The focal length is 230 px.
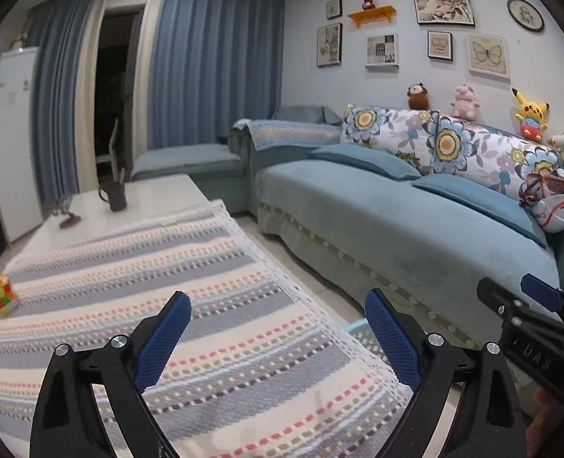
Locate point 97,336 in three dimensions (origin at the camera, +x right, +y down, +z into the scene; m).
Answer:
(-0.256, 0.149, 0.219)

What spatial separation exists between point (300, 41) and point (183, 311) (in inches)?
106.27

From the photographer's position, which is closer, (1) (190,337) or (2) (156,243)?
(1) (190,337)

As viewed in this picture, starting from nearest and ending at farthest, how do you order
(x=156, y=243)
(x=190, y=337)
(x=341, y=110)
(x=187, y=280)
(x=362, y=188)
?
(x=190, y=337) < (x=187, y=280) < (x=156, y=243) < (x=362, y=188) < (x=341, y=110)

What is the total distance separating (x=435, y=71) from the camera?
96.6 centimetres

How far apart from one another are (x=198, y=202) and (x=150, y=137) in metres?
1.70

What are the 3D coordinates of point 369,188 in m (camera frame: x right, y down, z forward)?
(0.339, -0.157, 0.840)

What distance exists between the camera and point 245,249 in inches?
18.12

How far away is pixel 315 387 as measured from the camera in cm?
20.4

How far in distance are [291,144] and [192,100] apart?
1380 millimetres

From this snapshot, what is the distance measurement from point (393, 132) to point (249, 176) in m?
0.89

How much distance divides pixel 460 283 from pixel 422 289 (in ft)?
0.42

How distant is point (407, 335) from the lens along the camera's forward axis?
0.238 feet

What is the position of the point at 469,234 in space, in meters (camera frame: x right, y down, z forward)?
(0.565, 0.015, 0.525)

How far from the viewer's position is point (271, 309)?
316 mm

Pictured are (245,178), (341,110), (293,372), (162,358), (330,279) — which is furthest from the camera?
(341,110)

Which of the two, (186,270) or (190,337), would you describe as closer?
(190,337)

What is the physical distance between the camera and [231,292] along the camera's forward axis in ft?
1.13

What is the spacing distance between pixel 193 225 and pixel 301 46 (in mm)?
2365

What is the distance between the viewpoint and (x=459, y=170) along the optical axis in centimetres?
82.3

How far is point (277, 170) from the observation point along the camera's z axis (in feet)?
3.74

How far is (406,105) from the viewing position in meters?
1.25

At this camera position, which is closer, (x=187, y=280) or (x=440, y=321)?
(x=187, y=280)
